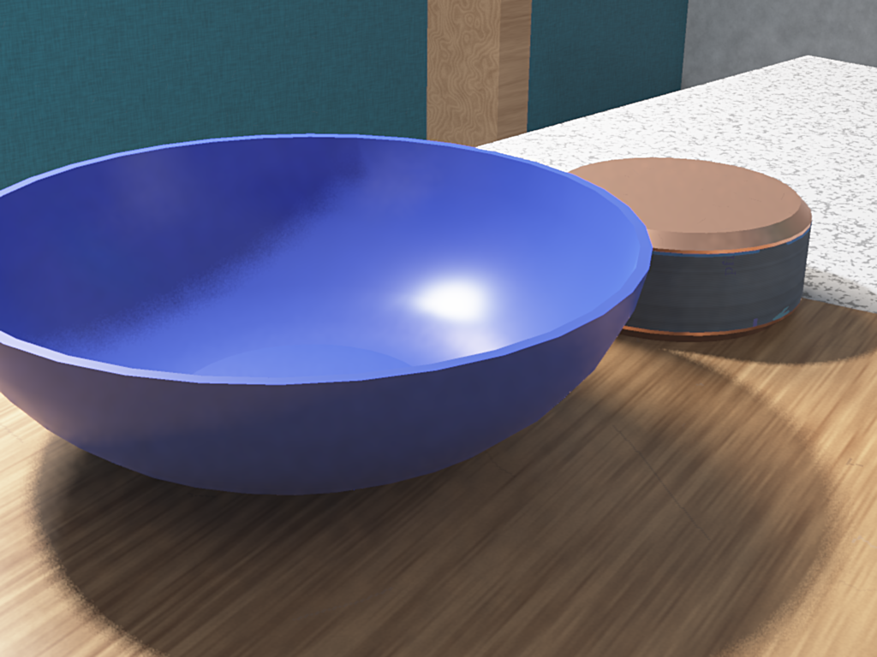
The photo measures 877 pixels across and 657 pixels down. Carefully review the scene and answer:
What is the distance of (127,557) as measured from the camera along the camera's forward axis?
29.1cm

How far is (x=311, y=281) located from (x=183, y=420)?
148 mm

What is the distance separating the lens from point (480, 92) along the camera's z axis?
218.6cm

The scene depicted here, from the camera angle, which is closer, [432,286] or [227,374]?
[227,374]

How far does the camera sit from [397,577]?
284 millimetres

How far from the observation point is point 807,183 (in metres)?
0.547

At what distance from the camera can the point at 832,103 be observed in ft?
2.201

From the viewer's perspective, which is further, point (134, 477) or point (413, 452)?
point (134, 477)

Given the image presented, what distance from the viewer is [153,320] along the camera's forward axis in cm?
38.1

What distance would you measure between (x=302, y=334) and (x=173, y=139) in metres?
2.762

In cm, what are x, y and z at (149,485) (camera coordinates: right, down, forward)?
(-7.0, 3.8, 31.9)

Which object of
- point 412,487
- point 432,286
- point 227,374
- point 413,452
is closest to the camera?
point 413,452

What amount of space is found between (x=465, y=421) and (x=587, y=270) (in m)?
0.099

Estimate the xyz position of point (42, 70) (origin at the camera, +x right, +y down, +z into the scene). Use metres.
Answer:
(-0.831, -0.542, 2.772)

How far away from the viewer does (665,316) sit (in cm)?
39.1

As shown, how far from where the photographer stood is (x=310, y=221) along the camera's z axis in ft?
1.348

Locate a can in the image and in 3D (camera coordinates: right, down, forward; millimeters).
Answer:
(710,245), at (79, -24, 383)

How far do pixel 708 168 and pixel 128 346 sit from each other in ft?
0.659
